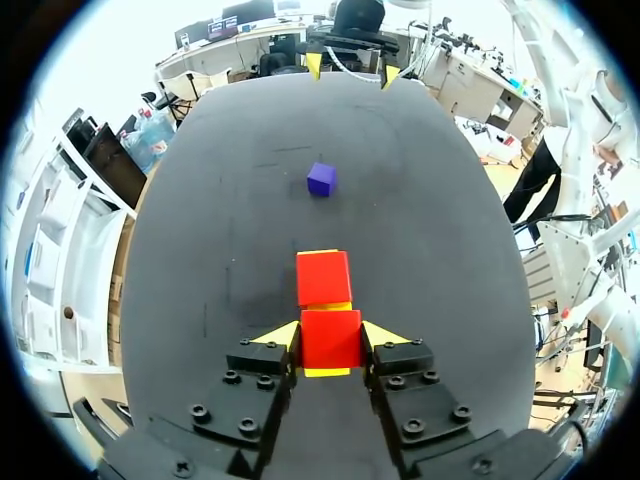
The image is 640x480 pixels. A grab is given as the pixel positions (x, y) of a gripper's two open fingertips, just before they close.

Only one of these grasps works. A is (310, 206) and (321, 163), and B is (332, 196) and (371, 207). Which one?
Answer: A

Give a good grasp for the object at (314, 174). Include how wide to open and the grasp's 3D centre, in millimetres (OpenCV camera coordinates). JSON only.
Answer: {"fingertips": [[303, 179], [340, 189]], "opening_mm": 54, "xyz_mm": [-11, -84, 283]}

